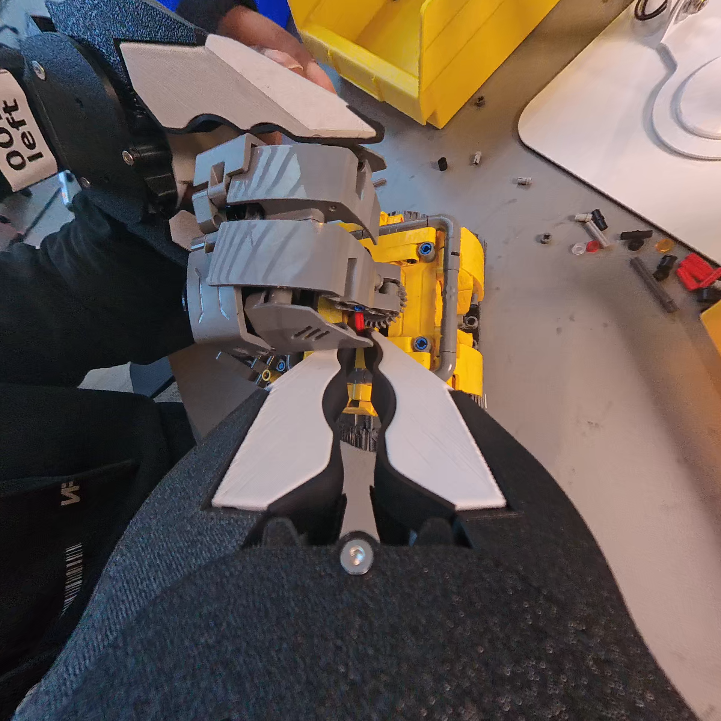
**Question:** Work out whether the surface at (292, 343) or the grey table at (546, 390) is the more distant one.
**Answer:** grey table at (546, 390)

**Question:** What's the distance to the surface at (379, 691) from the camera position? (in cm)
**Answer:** 3.8

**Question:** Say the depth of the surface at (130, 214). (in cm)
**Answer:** 16.0

